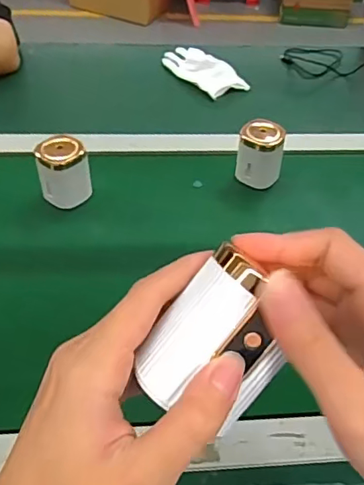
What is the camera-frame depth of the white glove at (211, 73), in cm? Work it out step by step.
Edges: (176, 48), (247, 90)
Real size across the line of sight ≈ 14.4 cm
Apparent size = √((247 - 176)² + (90 - 48)²) = 82 px
Focal length ≈ 520 px
Depth = focal length × real size / apparent size = 520 × 14.4 / 82 = 91.3 cm
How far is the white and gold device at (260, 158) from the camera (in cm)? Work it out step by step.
Edges: (264, 119), (255, 189)
Real size across the line of sight ≈ 9.5 cm
Apparent size = √((264 - 255)² + (189 - 119)²) = 71 px
Depth = focal length × real size / apparent size = 520 × 9.5 / 71 = 69.6 cm
